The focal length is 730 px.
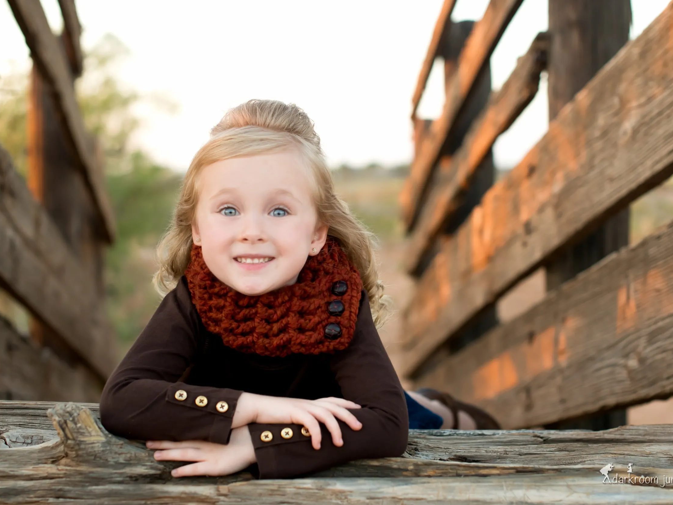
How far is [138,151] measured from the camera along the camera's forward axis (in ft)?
28.8

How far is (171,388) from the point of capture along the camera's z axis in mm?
1338

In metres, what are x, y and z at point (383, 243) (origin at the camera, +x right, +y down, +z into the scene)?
(1.24, -0.23, 19.43)

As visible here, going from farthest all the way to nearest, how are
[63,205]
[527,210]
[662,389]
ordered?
[63,205]
[527,210]
[662,389]

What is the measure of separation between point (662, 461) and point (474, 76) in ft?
8.22

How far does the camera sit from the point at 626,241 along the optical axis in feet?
8.57

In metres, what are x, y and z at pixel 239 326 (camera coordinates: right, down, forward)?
(-0.21, 0.16, 1.55)

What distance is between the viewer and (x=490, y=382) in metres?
3.44

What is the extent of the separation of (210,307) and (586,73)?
173 centimetres

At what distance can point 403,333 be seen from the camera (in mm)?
5617

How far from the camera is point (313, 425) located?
4.27ft

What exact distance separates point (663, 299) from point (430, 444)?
2.60 feet

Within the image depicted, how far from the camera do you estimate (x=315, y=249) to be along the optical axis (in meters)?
1.66

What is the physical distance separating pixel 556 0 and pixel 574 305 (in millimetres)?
1115

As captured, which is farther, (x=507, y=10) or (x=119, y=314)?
(x=119, y=314)

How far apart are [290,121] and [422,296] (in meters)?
3.40

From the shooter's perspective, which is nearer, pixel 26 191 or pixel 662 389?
pixel 662 389

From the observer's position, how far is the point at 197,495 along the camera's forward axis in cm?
121

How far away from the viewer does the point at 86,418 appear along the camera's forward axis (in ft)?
4.19

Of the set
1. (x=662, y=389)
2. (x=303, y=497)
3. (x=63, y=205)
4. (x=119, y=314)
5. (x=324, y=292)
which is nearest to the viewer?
(x=303, y=497)

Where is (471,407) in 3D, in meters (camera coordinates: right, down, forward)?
(0.47, 0.54, 2.53)

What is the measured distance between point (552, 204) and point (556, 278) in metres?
0.33

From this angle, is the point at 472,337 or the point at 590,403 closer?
the point at 590,403
